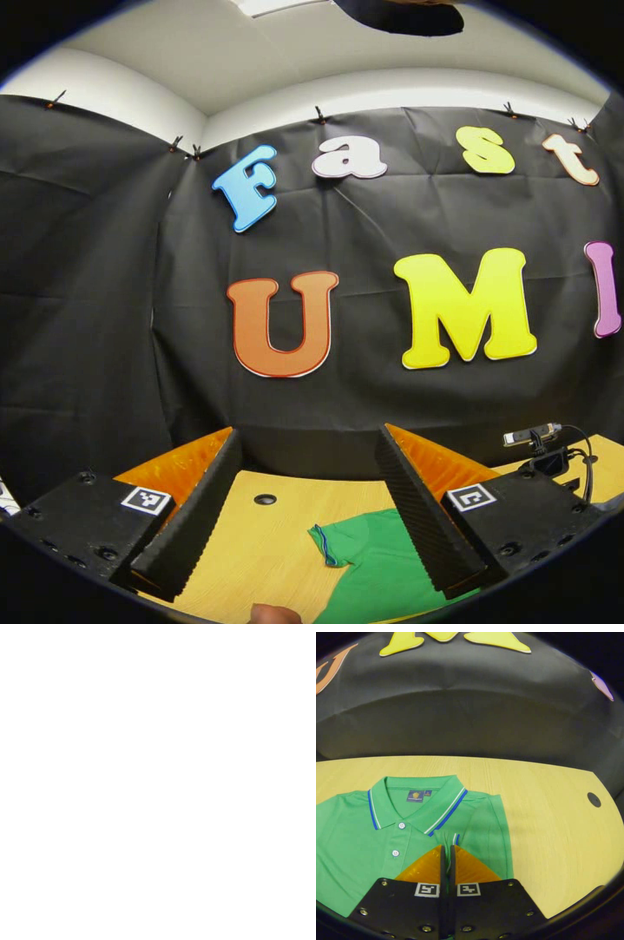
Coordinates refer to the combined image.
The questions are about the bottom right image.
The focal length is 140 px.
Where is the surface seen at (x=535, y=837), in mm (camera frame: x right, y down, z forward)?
(105, 87, 182)

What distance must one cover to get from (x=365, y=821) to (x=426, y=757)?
22.1 cm

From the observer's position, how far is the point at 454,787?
0.779 ft

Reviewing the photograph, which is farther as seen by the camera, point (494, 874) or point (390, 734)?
point (390, 734)

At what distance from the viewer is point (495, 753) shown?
0.341 m

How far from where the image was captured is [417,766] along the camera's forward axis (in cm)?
29.4

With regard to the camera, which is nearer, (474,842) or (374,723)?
(474,842)

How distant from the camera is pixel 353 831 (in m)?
0.144

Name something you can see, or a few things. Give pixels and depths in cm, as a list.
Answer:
- sleeve [486, 833]: 18.1 cm
- green polo shirt [351, 845]: 12.7 cm
- wooden table [557, 837]: 18.2 cm

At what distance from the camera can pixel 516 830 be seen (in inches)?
7.51

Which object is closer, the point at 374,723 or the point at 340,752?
the point at 374,723

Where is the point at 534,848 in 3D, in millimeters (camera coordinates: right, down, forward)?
(99, 101, 167)

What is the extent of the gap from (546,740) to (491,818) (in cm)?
27.5

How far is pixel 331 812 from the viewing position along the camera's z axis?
0.508 feet

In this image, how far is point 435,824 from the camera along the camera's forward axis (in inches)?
7.18

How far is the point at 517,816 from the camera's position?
0.212 metres

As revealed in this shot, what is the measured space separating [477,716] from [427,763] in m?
0.167

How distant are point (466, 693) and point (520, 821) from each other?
28.4cm
